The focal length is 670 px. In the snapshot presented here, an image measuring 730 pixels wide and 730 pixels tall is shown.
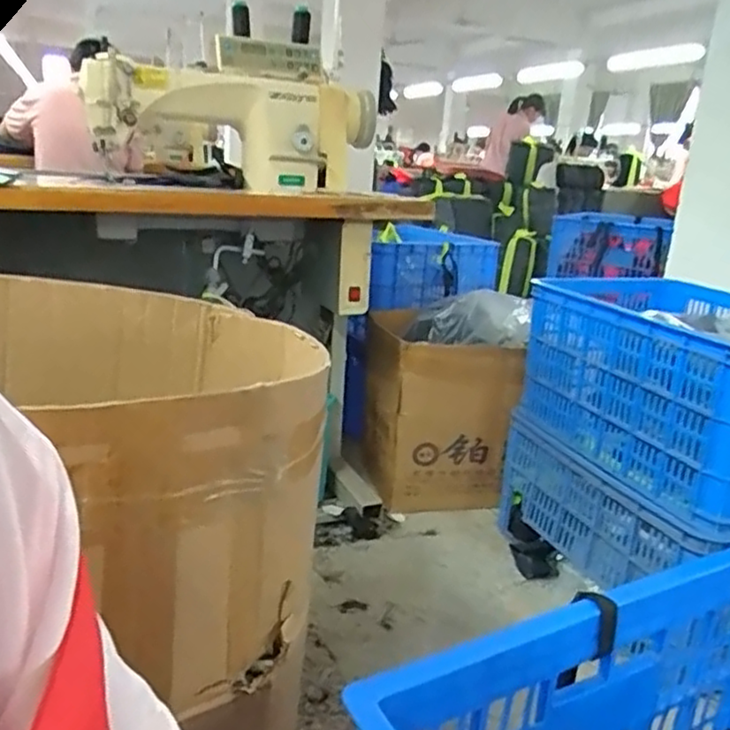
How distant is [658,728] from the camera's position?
0.777 metres

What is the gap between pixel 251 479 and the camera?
0.556m

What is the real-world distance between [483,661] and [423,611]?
702mm

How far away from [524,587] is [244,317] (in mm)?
863

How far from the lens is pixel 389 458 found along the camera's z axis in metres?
1.608

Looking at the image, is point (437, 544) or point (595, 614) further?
point (437, 544)

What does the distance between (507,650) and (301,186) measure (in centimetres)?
100.9

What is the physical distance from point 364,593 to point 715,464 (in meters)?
0.684

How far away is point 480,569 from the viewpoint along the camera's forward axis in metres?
1.426

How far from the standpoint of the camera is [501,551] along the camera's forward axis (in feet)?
4.908

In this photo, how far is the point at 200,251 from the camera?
1477mm

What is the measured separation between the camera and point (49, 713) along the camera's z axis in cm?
21.3

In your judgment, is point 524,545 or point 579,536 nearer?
point 579,536

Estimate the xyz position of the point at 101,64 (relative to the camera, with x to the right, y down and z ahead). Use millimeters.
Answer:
(-485, -553, 1237)

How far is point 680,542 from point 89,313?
99.5 centimetres

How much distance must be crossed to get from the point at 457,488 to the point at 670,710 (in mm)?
884

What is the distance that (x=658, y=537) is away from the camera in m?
1.129

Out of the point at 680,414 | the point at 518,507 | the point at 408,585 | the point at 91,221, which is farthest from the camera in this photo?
the point at 518,507

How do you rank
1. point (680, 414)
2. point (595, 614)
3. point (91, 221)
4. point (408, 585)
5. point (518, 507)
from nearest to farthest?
point (595, 614) < point (680, 414) < point (91, 221) < point (408, 585) < point (518, 507)

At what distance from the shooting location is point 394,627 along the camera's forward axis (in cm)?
123.6

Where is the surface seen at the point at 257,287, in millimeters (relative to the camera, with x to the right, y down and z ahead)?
(-261, -188, 1636)

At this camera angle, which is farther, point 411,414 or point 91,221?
point 411,414

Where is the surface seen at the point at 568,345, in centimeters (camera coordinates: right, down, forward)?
(40.3, -3.9, 133.2)
